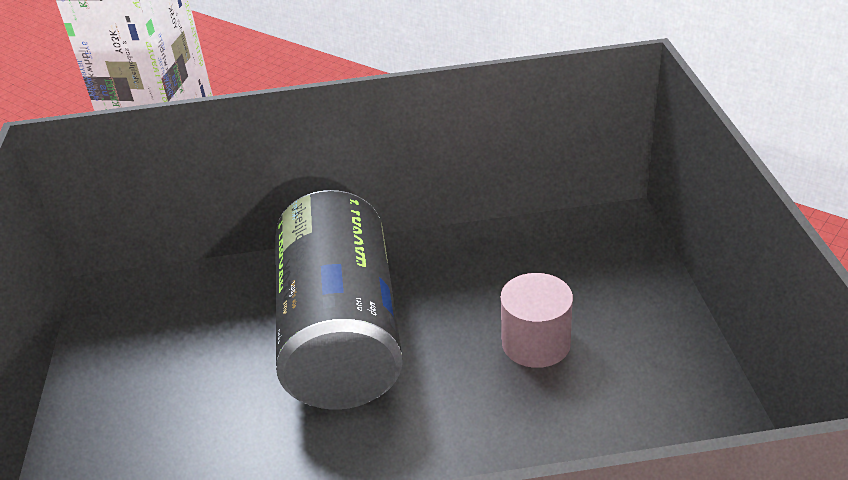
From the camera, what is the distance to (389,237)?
0.606m

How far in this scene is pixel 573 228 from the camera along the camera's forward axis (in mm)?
599

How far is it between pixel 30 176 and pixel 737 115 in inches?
29.42

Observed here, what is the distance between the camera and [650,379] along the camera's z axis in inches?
19.38

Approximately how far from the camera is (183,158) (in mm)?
553

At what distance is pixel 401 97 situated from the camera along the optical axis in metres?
0.547

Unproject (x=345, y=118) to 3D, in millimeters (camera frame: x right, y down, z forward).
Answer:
(-48, -74, 551)

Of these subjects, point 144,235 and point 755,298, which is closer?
point 755,298

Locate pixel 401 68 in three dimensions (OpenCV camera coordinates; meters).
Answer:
(-0.032, -0.247, 1.295)

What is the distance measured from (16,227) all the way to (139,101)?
21.5 centimetres

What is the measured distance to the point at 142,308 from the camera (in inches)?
22.36

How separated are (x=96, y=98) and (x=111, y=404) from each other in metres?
0.299

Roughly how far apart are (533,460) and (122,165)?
0.302 meters

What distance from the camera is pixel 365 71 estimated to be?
2.615 feet

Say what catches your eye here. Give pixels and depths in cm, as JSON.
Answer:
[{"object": "cylinder", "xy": [536, 319], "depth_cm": 48.4}]

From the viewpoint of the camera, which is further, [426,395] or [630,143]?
[630,143]

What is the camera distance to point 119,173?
554mm
